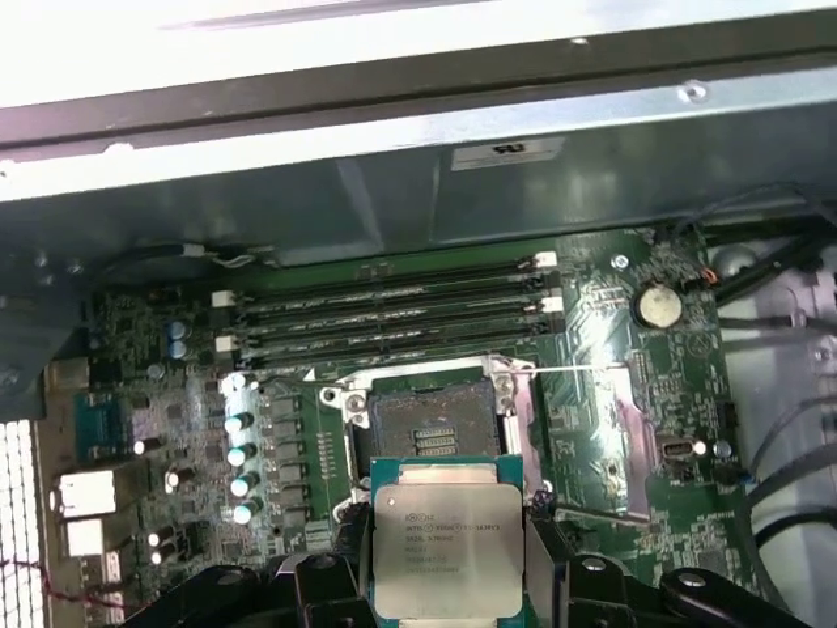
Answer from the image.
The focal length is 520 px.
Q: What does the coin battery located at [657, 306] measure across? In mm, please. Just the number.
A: 24
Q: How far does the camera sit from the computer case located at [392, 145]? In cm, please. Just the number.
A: 10.2
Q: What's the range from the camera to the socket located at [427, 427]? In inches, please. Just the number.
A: 9.6
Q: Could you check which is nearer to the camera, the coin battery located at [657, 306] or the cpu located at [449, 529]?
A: cpu
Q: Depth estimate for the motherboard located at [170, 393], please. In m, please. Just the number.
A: 0.249
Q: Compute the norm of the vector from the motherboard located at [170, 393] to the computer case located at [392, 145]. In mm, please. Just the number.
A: 199
